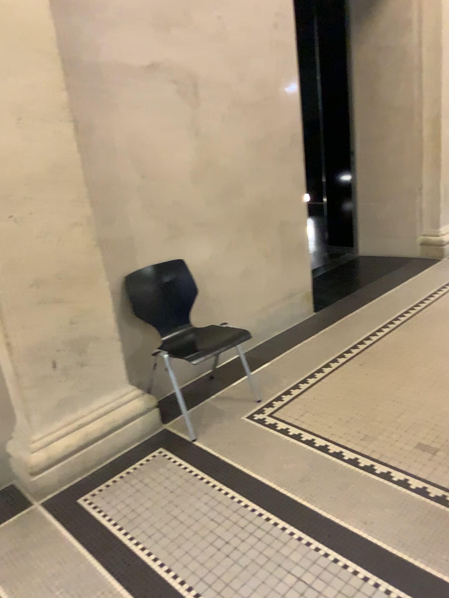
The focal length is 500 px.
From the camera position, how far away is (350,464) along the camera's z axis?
2.23 metres

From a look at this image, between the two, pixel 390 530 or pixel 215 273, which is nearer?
pixel 390 530

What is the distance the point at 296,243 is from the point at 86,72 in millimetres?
1945

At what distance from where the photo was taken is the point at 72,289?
7.65ft

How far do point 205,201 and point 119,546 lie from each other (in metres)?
1.96

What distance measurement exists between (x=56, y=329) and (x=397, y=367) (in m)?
1.99

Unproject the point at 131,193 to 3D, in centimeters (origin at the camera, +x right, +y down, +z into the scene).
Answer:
(-51, -56, 268)

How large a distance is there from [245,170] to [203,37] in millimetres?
822

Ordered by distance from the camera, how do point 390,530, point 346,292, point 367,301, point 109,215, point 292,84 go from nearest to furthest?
point 390,530 < point 109,215 < point 292,84 < point 367,301 < point 346,292

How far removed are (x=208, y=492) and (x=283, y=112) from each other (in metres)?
2.52

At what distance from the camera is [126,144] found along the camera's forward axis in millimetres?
2609

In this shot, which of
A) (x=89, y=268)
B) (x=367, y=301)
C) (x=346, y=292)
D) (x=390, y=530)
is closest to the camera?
(x=390, y=530)

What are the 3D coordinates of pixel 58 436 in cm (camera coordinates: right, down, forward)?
(-79, 66, 236)

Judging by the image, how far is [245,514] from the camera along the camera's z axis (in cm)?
203

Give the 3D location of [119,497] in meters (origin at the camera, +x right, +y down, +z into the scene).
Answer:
(-0.47, 0.90, 2.22)

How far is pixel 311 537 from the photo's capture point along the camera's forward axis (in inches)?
73.7

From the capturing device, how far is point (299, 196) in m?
3.69

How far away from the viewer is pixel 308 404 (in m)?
2.75

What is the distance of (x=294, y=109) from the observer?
3.50 metres

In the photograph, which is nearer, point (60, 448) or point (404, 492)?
point (404, 492)

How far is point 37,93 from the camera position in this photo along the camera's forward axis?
2.08 m

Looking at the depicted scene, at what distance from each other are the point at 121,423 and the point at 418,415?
152cm

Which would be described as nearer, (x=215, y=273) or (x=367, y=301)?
(x=215, y=273)
